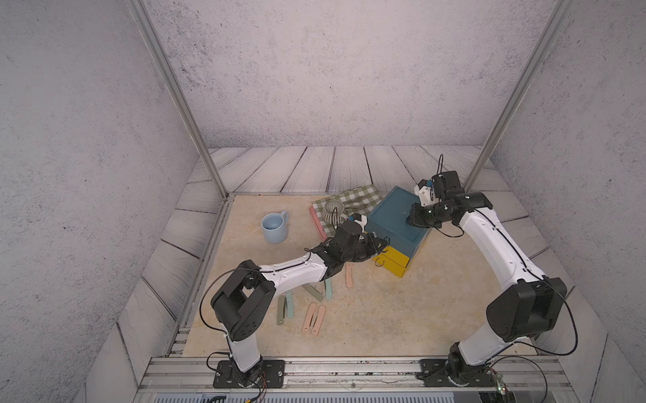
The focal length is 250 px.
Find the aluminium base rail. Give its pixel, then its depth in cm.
(534, 374), 76.0 cm
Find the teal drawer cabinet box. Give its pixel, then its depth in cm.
(392, 213), 86.8 cm
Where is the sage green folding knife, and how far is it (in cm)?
(282, 300), 89.2 cm
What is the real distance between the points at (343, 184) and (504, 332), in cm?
88.7
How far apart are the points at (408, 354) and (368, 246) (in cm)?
36.5
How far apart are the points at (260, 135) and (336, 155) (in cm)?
33.0
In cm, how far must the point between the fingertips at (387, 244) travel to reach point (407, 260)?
9.1
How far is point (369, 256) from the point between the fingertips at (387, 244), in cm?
10.3
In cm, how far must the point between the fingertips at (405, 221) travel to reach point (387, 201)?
10.4
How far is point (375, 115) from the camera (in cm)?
97.5
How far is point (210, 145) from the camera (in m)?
1.07
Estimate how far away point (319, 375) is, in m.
0.76
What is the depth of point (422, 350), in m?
0.80
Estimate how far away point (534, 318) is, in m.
0.46
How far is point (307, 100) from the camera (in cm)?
93.4
